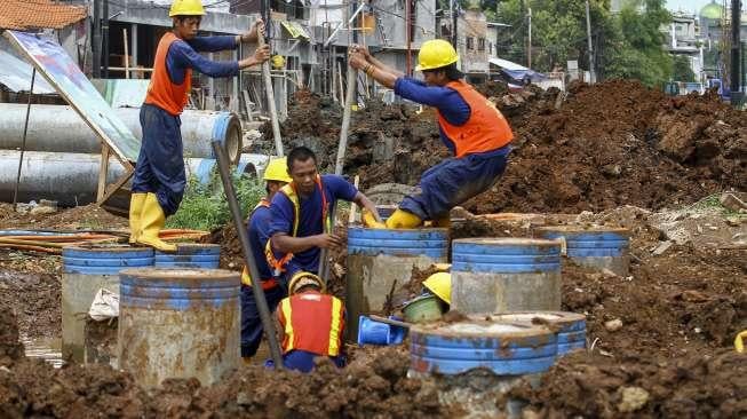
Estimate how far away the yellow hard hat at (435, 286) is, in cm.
854.7
